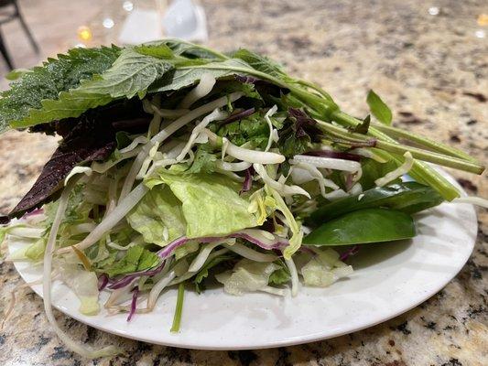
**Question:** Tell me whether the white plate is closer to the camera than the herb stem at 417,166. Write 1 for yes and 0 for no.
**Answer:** 1

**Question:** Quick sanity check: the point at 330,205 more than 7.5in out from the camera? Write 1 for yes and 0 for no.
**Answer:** 1

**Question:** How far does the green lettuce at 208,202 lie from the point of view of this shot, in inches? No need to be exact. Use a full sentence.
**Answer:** Along the camera's viewing axis, the green lettuce at 208,202 is 12in out.

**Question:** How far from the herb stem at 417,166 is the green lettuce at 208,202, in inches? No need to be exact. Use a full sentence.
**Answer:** Measured in 3D, the distance from the green lettuce at 208,202 to the herb stem at 417,166 is 4in.

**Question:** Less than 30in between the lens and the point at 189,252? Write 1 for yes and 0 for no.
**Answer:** 1

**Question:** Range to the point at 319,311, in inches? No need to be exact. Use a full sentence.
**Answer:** The z-distance from the camera to the point at 319,311 is 12in.

